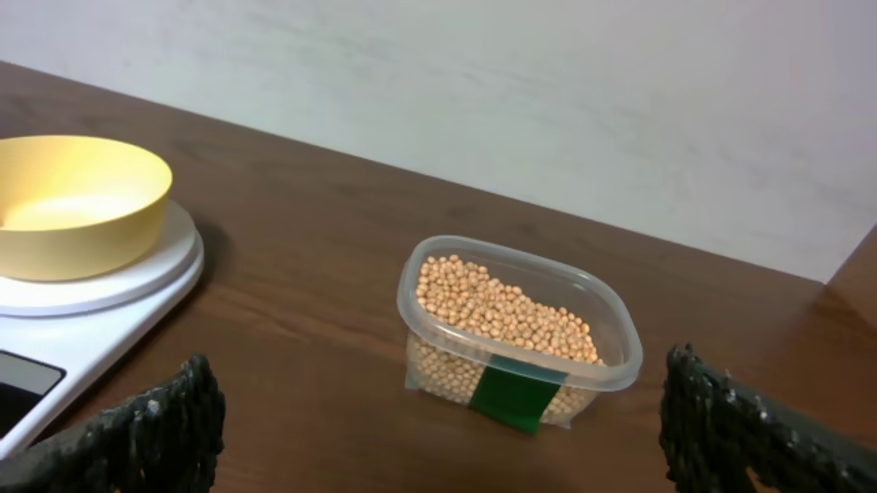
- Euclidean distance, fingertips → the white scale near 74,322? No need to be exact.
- 11 in in a straight line.
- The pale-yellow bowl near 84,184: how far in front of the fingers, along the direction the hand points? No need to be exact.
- Approx. 9 in.
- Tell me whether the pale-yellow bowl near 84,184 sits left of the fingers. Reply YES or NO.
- YES
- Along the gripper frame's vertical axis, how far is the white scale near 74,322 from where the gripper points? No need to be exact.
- Go 3 in down.
